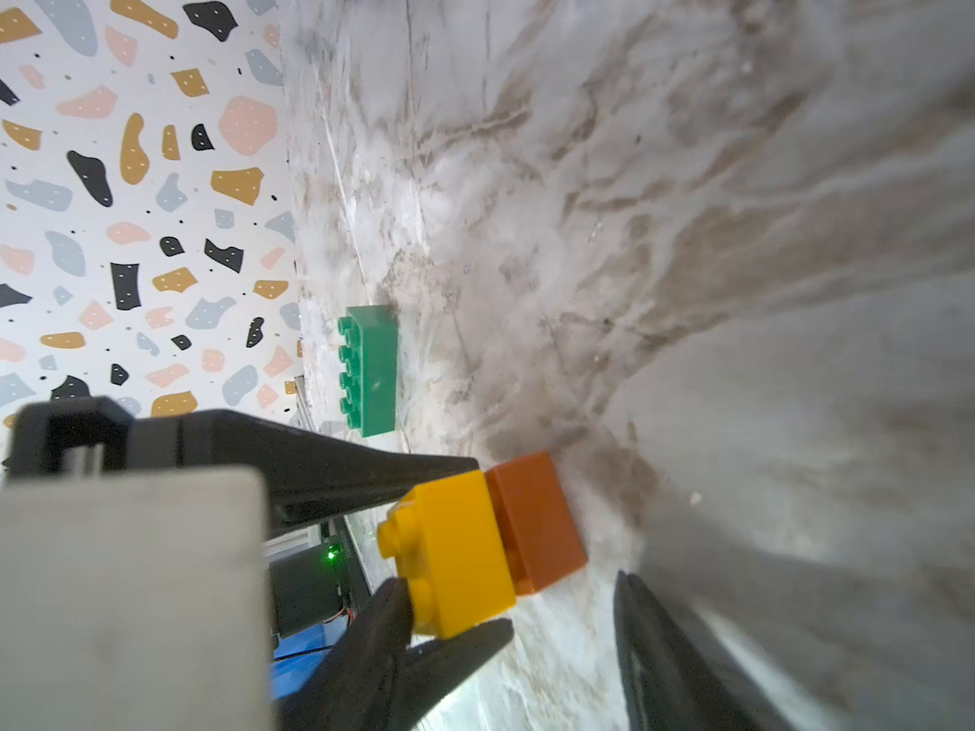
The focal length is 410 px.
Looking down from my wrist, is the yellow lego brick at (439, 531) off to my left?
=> yes
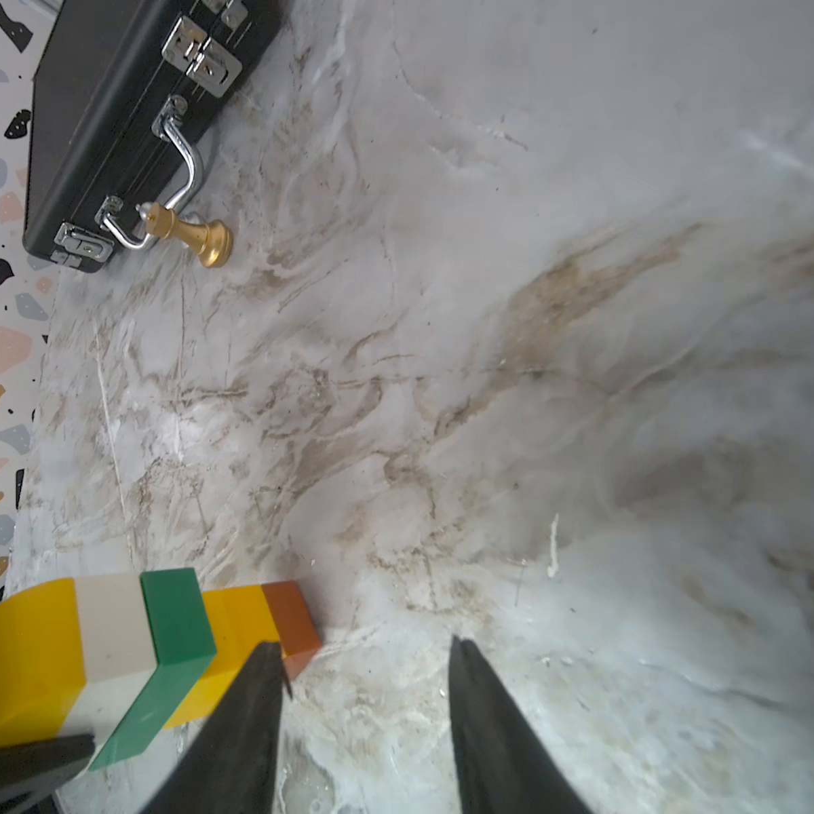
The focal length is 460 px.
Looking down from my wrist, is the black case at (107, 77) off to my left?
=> yes
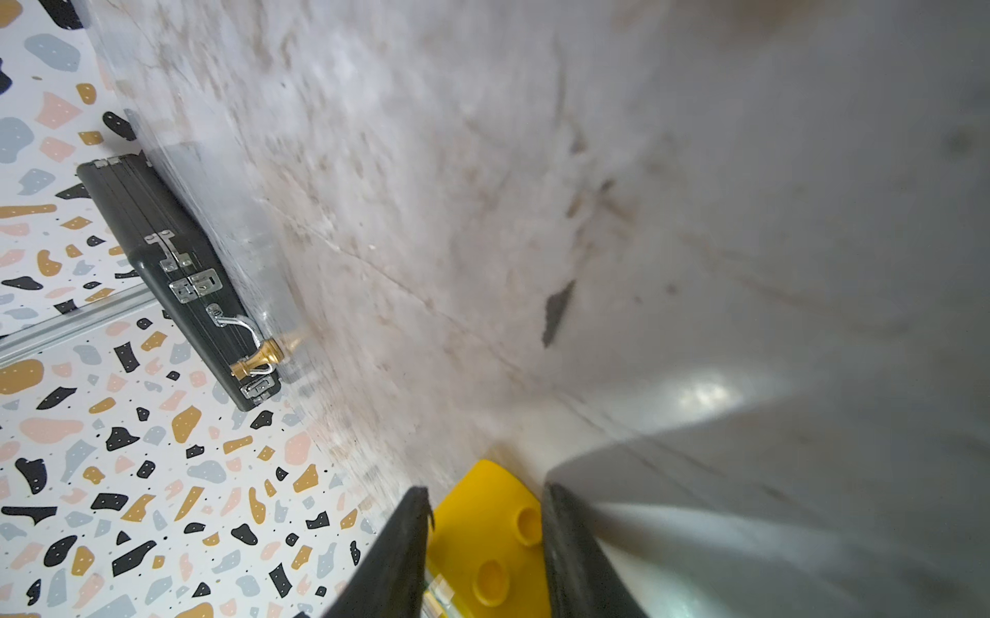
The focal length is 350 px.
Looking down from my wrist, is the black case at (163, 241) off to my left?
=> yes
